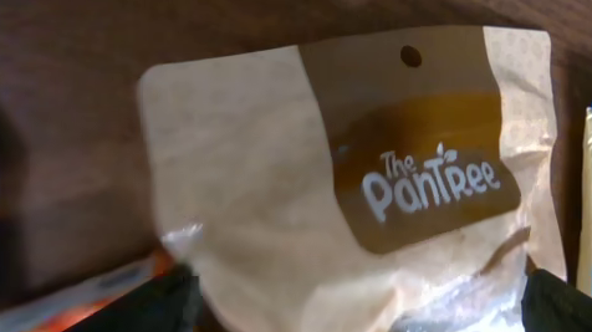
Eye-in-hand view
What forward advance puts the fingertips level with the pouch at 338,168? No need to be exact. approx. 3 centimetres
